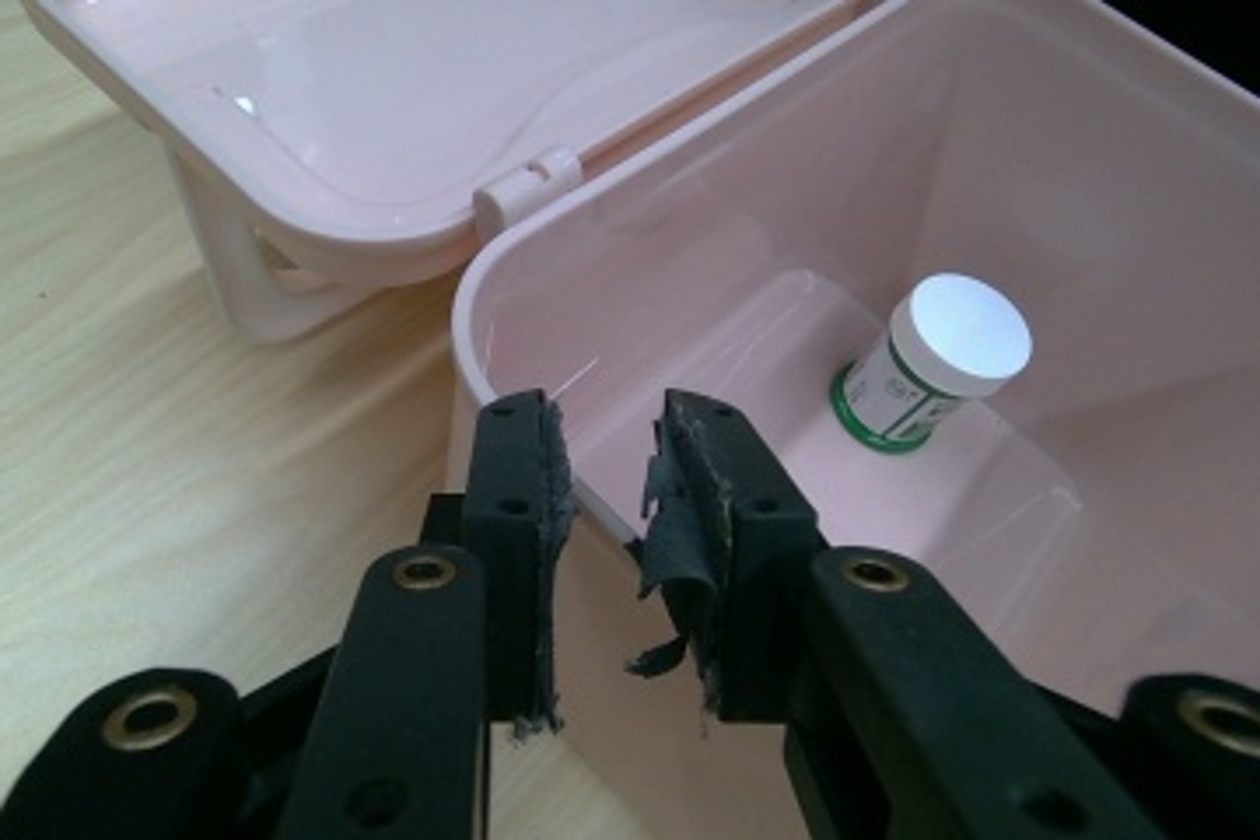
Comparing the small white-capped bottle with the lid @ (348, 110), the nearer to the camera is the lid.
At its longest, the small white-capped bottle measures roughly 6.5 cm.
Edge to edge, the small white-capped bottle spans 3.2 cm.
